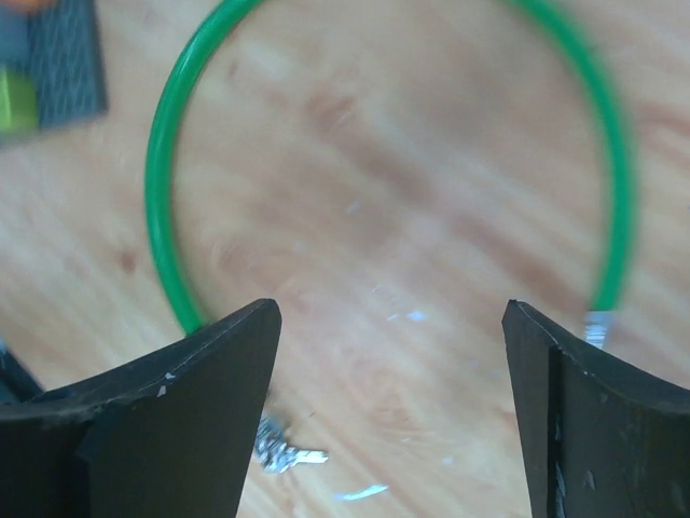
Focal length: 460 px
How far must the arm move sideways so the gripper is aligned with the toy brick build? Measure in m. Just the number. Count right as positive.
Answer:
-0.248
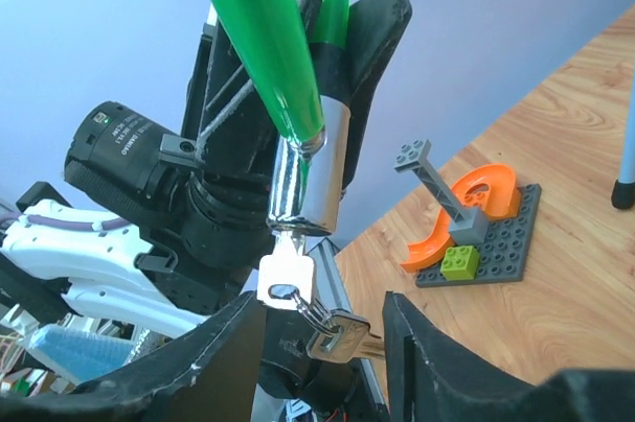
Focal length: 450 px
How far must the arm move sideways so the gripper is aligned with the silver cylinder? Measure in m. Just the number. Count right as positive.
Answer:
-0.002
